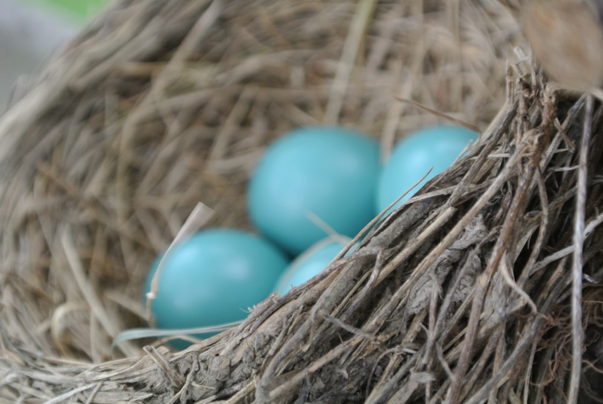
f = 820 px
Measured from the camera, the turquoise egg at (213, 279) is 13.9 cm away.
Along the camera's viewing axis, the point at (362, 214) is 15.1 cm out.
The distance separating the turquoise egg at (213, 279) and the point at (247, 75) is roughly 5.1 cm.
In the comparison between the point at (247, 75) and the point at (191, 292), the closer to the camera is the point at (191, 292).
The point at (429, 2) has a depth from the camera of 16.5 cm.
